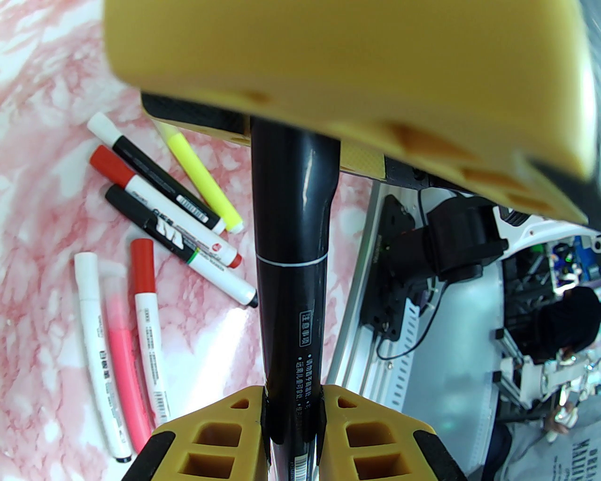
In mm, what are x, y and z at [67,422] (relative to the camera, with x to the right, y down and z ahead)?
(-148, 120, 138)

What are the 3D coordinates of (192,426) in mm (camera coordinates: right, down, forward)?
(-25, 46, 66)

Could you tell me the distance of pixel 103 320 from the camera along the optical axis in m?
0.179

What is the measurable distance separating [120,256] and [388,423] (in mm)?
200

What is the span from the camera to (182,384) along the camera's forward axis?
0.661ft

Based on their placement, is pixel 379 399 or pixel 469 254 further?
pixel 379 399

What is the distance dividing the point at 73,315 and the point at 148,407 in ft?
0.264

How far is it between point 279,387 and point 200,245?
0.577 ft

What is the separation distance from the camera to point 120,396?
0.170 meters

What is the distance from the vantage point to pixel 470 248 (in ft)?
0.911

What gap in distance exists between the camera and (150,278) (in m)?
0.198

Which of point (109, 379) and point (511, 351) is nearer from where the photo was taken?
point (109, 379)

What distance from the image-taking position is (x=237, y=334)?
0.242m

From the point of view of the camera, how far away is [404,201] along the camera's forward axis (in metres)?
0.467

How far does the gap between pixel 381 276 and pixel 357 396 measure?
295mm

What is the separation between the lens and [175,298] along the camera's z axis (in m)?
0.219

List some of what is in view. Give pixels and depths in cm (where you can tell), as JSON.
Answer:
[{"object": "pen cap", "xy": [296, 188], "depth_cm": 5.3}, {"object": "table", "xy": [42, 94]}, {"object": "black pen", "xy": [288, 324], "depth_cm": 6.3}]

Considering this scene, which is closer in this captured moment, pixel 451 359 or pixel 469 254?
pixel 469 254
